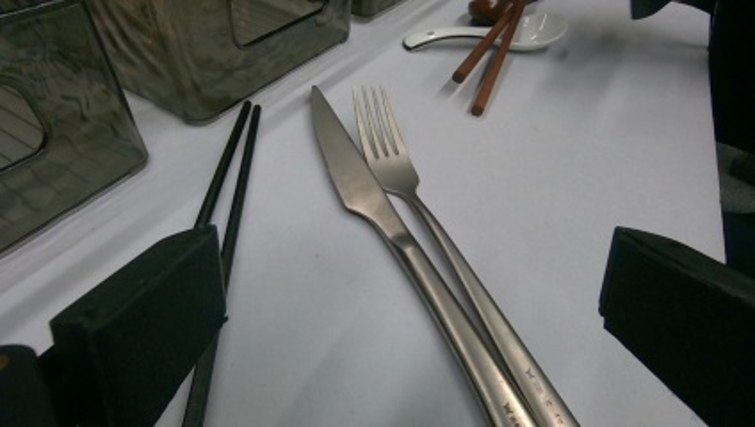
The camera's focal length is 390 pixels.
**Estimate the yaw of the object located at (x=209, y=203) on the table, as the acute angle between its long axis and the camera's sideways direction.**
~89°

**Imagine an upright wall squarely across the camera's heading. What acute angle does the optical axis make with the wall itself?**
~41°

